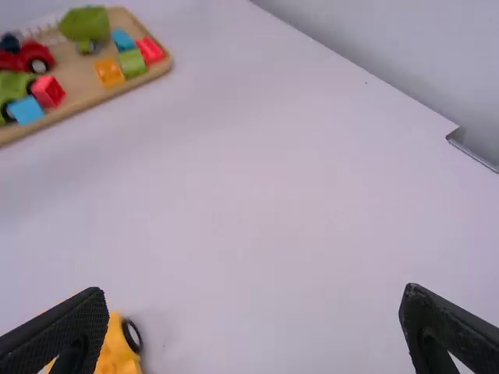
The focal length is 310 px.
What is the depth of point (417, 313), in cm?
8.5
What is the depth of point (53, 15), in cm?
62.0
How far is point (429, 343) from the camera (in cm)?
8.1
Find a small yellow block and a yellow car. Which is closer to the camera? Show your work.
Small yellow block: at (110, 74), depth ≈ 43.1 cm
Yellow car: at (122, 346), depth ≈ 21.8 cm
Depths: 21.8 < 43.1
Closer to the camera: yellow car
